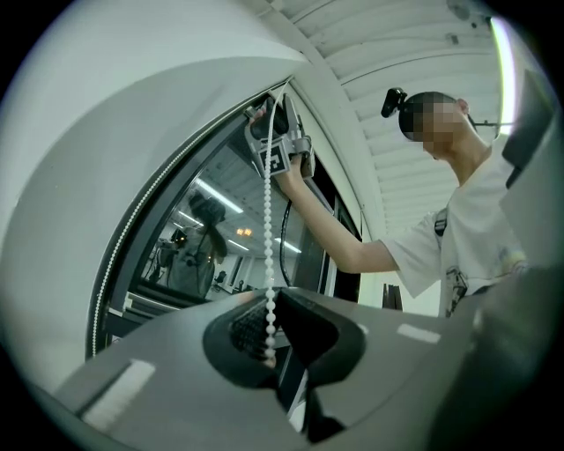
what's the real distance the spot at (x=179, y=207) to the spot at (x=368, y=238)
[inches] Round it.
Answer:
approx. 93in
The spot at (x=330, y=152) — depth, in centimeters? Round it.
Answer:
approx. 99cm
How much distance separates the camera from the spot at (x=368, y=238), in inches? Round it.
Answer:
approx. 75in
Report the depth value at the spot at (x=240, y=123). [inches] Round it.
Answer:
approx. 15in
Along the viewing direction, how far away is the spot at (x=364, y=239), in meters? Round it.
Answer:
approx. 1.59m
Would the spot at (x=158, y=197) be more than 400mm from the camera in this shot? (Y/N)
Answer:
N
